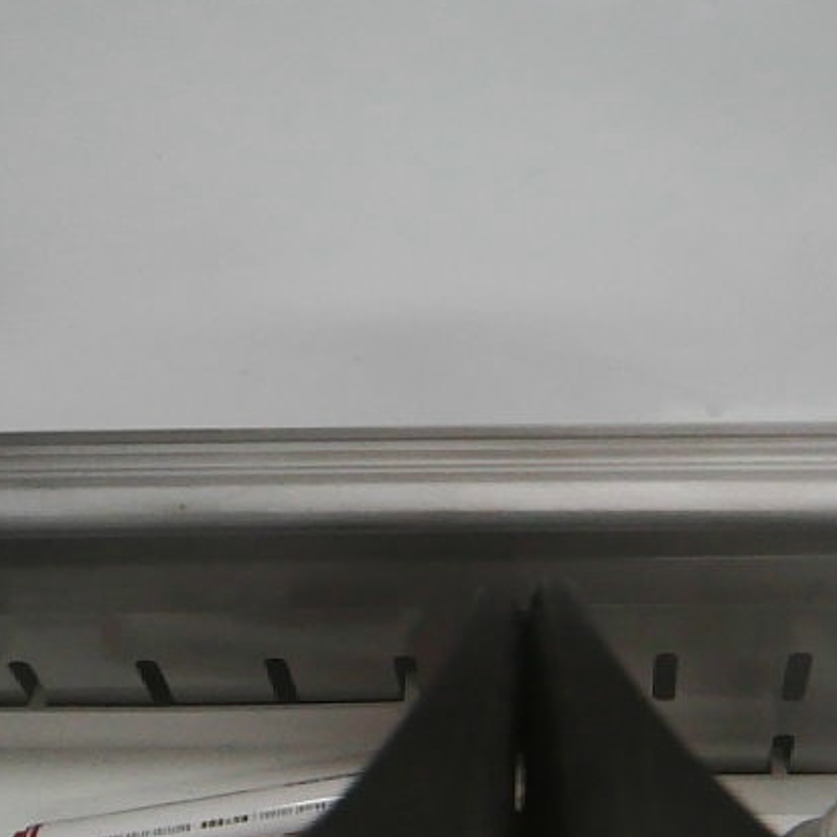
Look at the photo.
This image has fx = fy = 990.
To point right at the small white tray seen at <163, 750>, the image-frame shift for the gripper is down.
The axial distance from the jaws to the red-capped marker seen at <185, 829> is 13 cm.
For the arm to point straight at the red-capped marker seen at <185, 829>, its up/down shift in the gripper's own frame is 15 cm down.
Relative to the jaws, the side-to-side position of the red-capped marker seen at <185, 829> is 10 cm left.
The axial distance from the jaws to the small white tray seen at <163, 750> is 17 cm.
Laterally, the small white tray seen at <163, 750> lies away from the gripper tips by 12 cm left.
